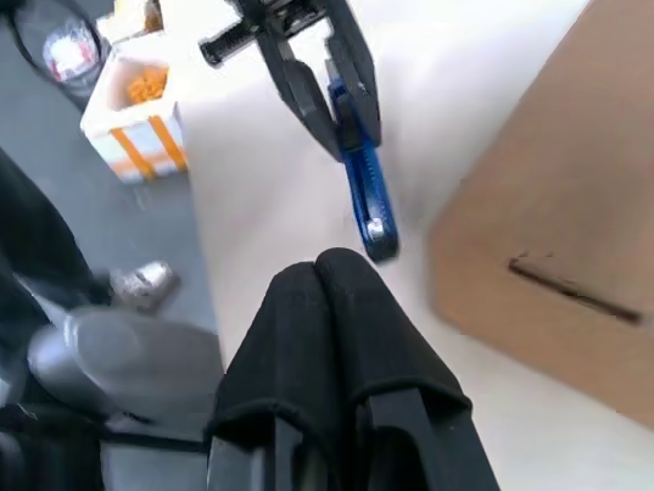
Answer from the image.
Between the point at (330,324) and the point at (524,332), the one that lies farther from the camera is the point at (524,332).
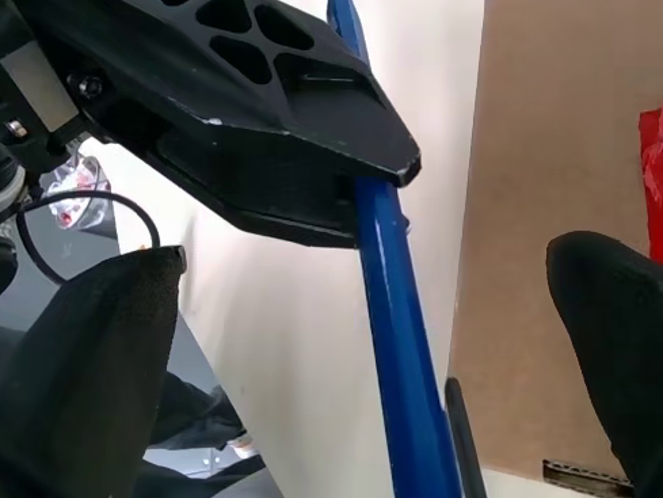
Between the point at (477,129) and the point at (377,276), the one that lies farther from the camera is the point at (477,129).
